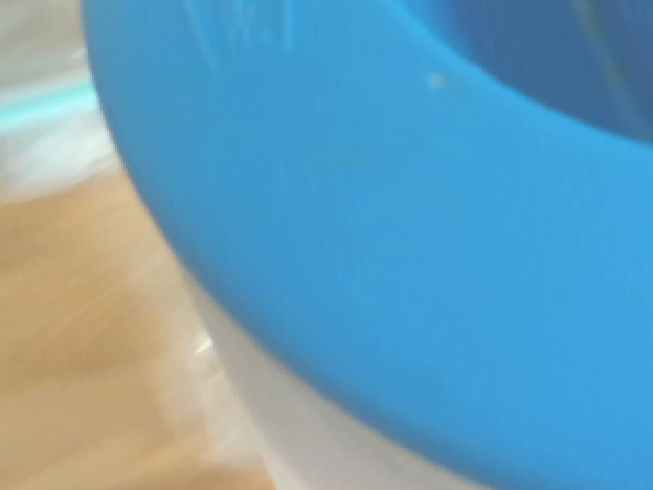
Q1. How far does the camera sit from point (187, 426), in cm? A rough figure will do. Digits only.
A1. 47

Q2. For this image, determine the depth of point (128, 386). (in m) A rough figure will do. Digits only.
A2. 0.48

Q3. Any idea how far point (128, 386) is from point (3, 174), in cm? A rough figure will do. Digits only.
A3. 11

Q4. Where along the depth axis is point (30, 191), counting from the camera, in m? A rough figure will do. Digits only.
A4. 0.53

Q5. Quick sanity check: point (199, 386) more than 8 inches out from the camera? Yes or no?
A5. Yes.

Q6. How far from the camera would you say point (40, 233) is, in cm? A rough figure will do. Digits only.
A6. 51

